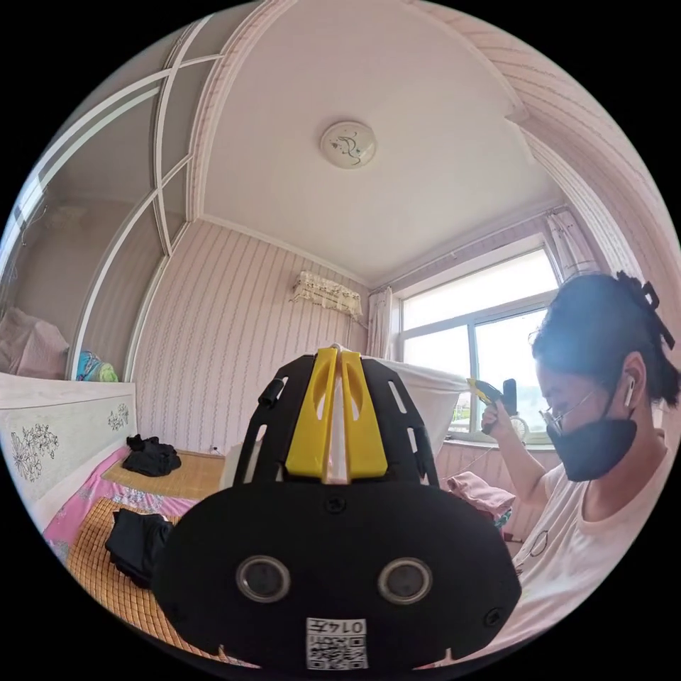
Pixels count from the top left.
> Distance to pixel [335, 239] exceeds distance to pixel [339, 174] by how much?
~0.81 metres.
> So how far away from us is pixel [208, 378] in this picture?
~1.52 metres.
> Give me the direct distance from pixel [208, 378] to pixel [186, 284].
~0.94 metres.
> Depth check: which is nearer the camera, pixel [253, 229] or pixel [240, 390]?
Pixel [240, 390].
